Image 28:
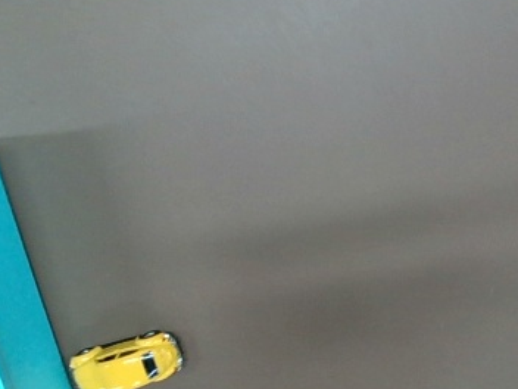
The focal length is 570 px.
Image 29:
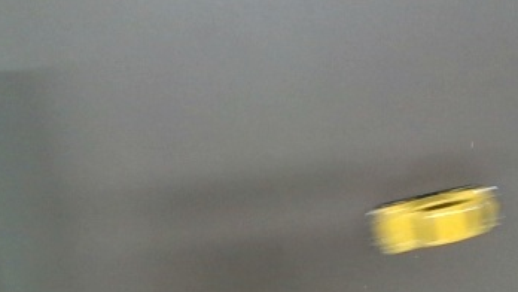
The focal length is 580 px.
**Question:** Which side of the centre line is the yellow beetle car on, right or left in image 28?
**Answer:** Left

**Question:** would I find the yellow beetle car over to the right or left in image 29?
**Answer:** Right

